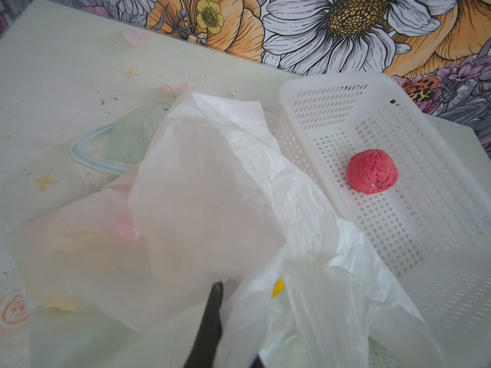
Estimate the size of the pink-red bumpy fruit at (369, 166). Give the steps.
Physical size ≈ 7.1 cm
Endpoints: (364, 151), (378, 192)
Size in the image = √((378 − 364)² + (192 − 151)²) = 43 px
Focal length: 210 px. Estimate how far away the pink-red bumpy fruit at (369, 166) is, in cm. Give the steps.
Depth = focal length × physical size ÷ size in the image = 210 × 7.1 ÷ 43 = 34.7 cm
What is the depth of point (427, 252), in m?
0.358
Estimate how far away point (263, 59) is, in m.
0.500
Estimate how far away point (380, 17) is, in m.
0.408
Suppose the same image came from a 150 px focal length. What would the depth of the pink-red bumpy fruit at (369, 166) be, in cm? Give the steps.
Depth = focal length × physical size ÷ size in the image = 150 × 7.1 ÷ 43 = 24.8 cm
